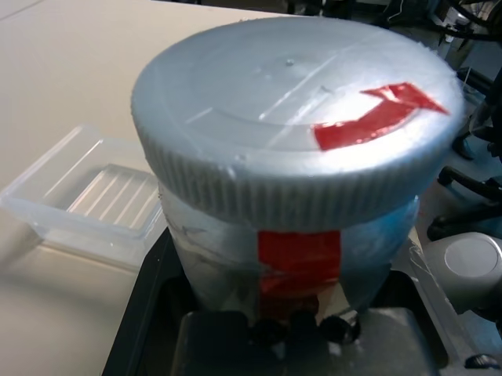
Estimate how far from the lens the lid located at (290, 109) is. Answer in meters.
Approx. 0.057 m
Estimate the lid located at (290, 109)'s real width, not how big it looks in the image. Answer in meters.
Approx. 0.058 m
